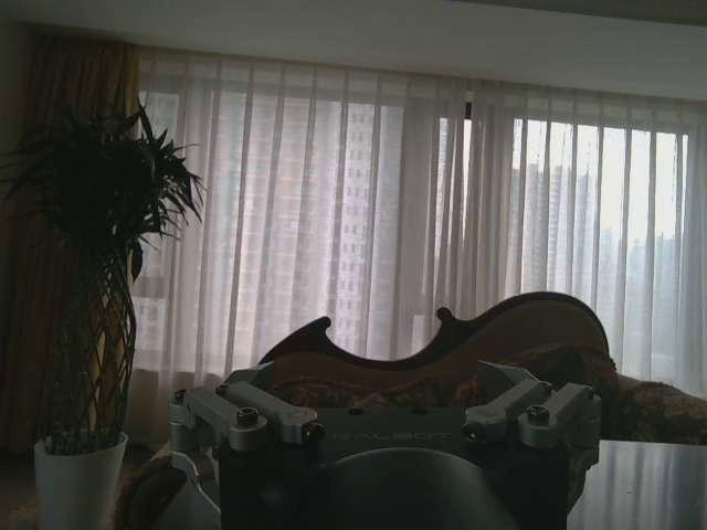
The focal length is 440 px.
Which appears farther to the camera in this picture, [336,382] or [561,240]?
[561,240]

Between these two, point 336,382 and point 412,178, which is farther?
point 412,178

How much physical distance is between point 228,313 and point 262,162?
0.903m

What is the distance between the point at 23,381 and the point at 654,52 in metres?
3.545

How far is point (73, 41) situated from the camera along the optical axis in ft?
7.775

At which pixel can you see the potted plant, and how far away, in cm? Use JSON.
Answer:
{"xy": [94, 332], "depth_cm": 176.7}

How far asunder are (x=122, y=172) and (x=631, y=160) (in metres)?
2.881

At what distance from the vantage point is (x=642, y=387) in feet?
5.588

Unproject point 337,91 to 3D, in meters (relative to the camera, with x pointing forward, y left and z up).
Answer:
(2.609, 0.106, 1.076)

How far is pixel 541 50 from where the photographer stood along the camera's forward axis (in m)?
2.110

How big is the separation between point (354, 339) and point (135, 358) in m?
1.271

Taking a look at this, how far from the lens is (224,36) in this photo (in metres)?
2.220

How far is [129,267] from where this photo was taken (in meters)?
2.107

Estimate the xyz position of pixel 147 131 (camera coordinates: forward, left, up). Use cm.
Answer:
(185.2, 88.9, 59.1)

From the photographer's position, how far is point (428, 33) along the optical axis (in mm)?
2030

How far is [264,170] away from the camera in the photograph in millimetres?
2563

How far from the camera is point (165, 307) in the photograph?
253.5 cm
